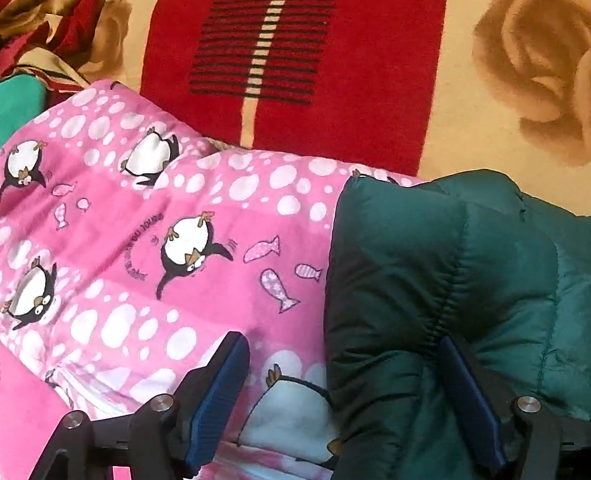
> Length of the straight line joining the pink penguin quilt at <122, 241> and the point at <258, 127>?
5.3 inches
> How far is the pink penguin quilt at <122, 241> from me, looking through this camera?
7.5 inches
> Estimate the distance between the camera and the point at <247, 440>.
4.2 inches
> When you look at this picture and think about how far things are from the camera, which would you say is nearer, the point at <292, 420> or the point at <258, 127>?
the point at <292, 420>
